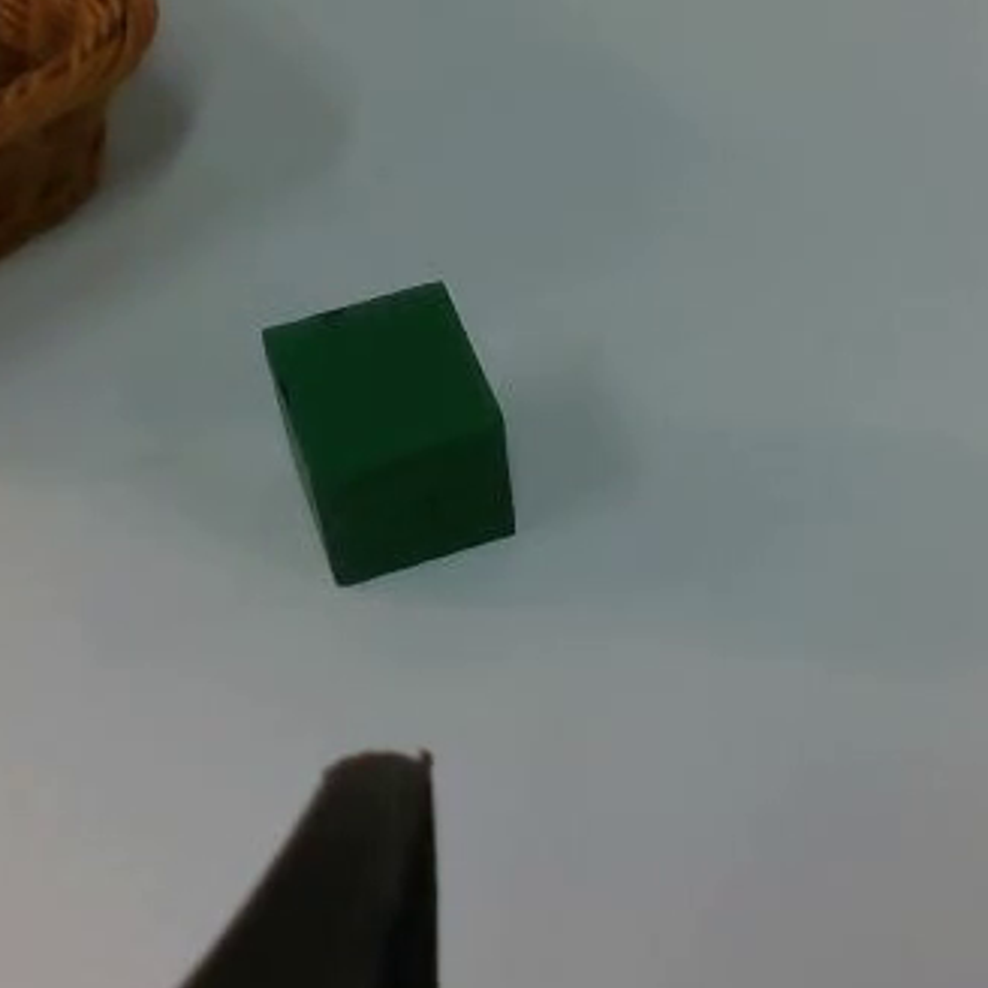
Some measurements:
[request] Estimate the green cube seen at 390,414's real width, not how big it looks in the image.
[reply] Roughly 4.9cm
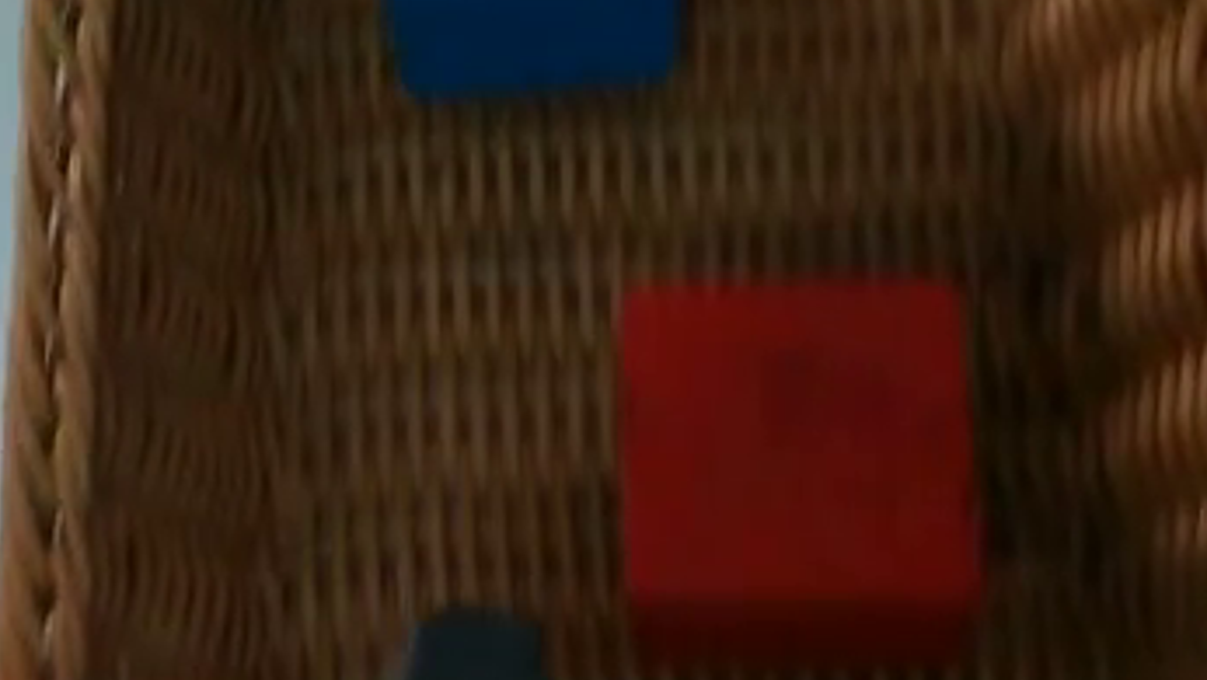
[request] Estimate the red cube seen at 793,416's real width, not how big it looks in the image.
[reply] Roughly 4.9cm
